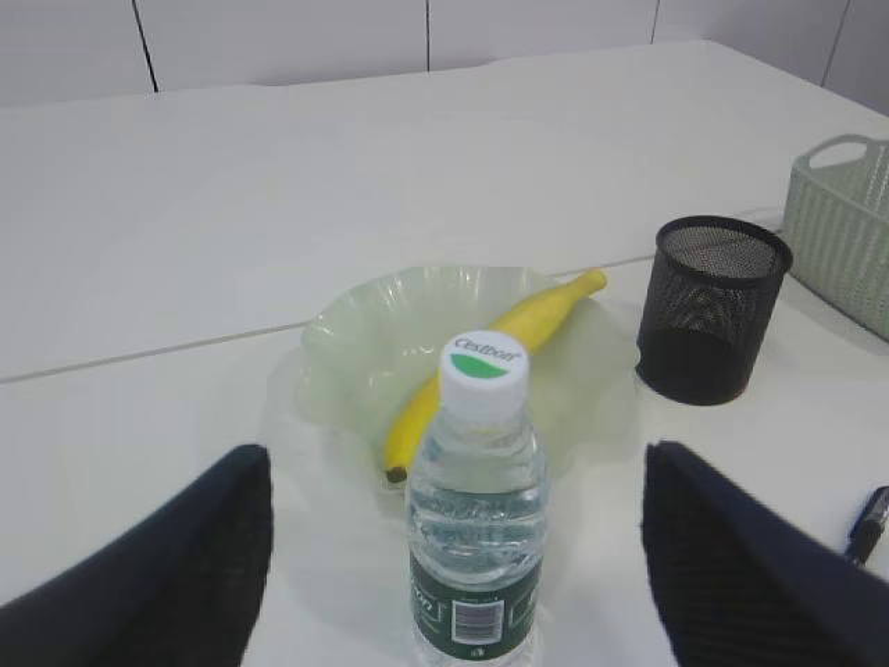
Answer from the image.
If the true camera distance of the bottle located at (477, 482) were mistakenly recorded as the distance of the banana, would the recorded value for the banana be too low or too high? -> too low
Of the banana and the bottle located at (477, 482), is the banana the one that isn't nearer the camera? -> yes
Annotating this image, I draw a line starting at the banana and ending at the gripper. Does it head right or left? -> left
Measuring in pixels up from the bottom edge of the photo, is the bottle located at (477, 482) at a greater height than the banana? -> no
